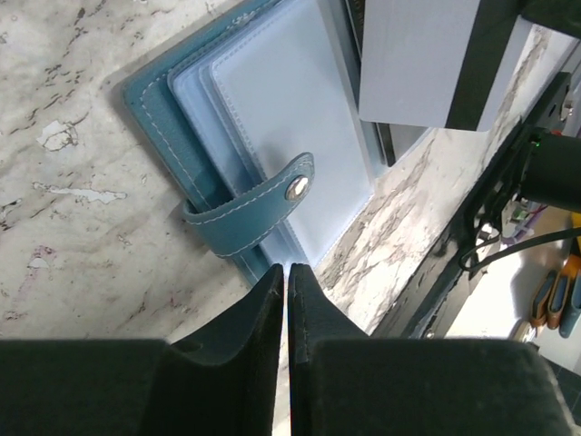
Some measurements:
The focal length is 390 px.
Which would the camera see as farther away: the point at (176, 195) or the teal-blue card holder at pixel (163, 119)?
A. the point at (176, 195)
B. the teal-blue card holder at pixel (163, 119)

A

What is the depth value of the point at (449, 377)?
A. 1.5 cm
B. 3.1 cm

B

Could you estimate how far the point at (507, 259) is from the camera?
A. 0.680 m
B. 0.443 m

B

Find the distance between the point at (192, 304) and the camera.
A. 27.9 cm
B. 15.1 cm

B

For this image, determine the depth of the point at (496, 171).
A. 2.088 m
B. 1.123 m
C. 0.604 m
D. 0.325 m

D

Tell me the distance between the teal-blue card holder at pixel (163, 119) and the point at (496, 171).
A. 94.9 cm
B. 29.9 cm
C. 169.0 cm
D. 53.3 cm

B

